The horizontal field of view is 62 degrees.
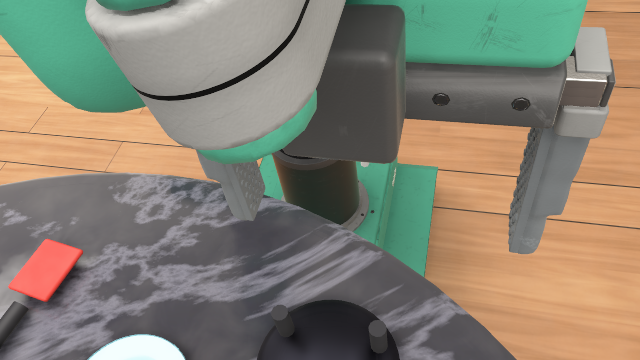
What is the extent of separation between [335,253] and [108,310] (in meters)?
0.223

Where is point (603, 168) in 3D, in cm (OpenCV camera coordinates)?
(76.3, -3.1, 144.5)

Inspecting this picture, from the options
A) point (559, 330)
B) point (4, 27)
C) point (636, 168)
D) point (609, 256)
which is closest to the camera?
point (4, 27)

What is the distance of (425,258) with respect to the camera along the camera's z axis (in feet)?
3.913

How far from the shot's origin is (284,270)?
51.4cm

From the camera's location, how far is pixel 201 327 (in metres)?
0.487

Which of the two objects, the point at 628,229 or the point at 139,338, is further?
the point at 628,229

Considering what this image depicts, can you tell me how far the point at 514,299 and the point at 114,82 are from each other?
50.46 inches

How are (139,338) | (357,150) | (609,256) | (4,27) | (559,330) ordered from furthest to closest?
(609,256), (559,330), (139,338), (357,150), (4,27)

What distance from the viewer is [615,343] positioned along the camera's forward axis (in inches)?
45.38

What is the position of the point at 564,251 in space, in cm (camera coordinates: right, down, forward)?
(59.4, 17.4, 130.4)

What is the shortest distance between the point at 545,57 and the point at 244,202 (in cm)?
14.3

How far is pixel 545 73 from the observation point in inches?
5.24

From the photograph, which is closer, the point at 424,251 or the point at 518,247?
the point at 518,247

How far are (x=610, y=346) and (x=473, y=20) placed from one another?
49.01 inches

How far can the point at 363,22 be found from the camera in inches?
4.82

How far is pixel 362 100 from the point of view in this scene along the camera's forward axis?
12.4 cm

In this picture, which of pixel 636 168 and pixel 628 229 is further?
pixel 636 168

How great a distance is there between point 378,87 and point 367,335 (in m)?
0.360

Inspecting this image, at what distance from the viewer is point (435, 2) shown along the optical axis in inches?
4.87

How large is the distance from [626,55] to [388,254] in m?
1.570

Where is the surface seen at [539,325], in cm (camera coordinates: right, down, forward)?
(49.0, 32.5, 119.8)

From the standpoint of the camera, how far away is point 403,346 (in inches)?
17.83
